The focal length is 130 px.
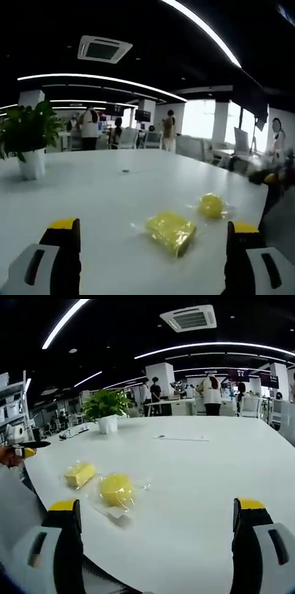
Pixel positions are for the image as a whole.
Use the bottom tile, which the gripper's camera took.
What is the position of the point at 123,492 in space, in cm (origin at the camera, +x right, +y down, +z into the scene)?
(-5.2, 9.6, 25.5)

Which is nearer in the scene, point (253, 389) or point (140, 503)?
point (140, 503)

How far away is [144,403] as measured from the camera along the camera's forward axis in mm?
3678

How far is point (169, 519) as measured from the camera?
0.694ft

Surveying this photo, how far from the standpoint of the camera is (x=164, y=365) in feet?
15.41

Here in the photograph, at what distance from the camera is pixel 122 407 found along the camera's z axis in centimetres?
89.4

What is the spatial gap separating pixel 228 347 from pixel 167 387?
304.8 cm

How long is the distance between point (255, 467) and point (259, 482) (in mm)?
71

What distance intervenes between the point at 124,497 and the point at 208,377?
2718 mm

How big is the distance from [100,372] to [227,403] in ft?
15.72

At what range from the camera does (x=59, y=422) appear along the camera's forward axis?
16.485 ft

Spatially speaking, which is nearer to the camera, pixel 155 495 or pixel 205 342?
pixel 155 495

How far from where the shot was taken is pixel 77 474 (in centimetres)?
34.1

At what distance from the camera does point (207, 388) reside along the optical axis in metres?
2.19

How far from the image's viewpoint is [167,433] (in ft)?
2.29

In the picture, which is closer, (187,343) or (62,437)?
(62,437)

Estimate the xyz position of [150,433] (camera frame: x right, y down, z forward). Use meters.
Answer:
(0.016, -0.073, 0.746)
